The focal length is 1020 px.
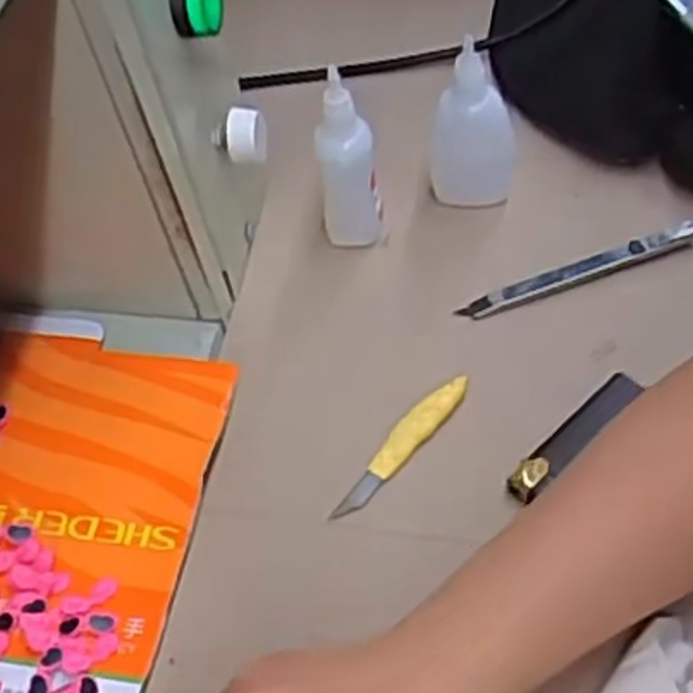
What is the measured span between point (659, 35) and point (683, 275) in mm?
139

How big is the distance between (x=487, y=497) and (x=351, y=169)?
0.623ft

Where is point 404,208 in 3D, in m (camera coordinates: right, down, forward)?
(0.033, -0.073, 0.575)

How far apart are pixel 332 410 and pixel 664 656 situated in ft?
0.643

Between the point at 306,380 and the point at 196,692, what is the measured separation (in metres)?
0.164

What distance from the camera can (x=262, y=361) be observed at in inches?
20.42

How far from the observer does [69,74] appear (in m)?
0.407

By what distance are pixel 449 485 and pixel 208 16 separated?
0.225m

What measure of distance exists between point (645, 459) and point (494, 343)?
161mm

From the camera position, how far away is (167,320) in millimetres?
528

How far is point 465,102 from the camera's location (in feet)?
1.780

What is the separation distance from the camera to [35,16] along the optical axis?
37.7 cm

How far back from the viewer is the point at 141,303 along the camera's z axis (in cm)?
52.6

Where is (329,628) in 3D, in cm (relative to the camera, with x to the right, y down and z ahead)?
(-0.8, 12.3, 43.2)

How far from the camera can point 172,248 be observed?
48.7cm

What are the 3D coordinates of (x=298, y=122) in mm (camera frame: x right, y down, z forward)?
(-28, -136, 673)

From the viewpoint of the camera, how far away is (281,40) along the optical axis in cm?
78.8

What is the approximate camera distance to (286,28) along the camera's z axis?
0.786 m
